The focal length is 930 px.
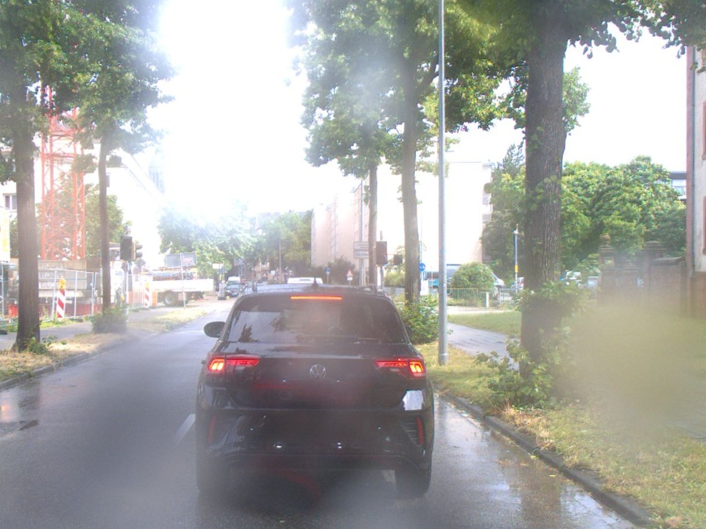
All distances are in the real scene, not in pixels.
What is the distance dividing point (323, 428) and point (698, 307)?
3199cm

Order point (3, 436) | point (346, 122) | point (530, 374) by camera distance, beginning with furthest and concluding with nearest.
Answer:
point (346, 122) → point (530, 374) → point (3, 436)

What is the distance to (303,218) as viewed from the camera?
41.0 m

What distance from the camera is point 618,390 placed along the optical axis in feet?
42.8

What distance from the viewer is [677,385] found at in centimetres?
1341

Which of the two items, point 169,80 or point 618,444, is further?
point 169,80

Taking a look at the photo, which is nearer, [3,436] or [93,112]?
[3,436]

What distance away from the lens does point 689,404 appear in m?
11.4

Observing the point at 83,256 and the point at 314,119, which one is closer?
the point at 314,119

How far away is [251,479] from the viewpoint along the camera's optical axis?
20.4ft

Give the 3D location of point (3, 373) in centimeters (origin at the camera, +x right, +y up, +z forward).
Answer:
(-597, -177, 1557)

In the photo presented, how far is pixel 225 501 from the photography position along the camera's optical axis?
6211 mm

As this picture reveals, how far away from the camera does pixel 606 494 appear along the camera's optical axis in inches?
277

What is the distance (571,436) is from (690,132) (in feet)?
97.2

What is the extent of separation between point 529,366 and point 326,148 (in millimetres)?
27447

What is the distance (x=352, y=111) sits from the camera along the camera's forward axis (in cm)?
3536

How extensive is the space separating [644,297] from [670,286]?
4.91 metres

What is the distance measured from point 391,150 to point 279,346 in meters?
29.2

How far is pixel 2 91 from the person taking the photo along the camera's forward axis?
1726 cm

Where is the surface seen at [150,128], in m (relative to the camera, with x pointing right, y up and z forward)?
(-5.38, 3.43, 24.51)

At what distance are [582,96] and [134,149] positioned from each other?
38.3ft

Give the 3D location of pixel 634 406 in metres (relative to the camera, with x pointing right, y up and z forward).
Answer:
(3.44, -1.66, 11.49)

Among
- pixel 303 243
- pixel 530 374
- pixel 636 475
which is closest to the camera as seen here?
pixel 636 475
